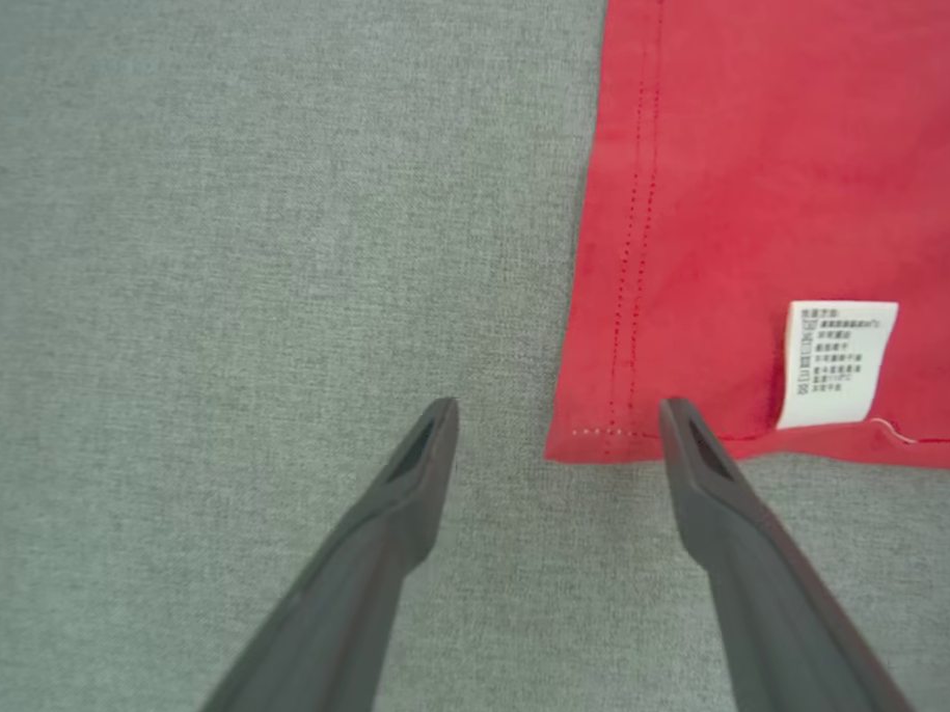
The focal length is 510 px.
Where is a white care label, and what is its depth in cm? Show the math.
Pixel: (837, 364)
Edge pixels: (831, 423), (843, 301)
Size in pixels = √((843 - 831)² + (423 - 301)²) = 123 px
Physical size ≈ 3.0 cm
Distance = focal length × physical size / size in pixels = 510 × 3.0 / 123 = 12.4 cm
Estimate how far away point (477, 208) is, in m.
0.142
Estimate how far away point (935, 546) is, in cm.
13.2
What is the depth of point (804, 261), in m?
0.139
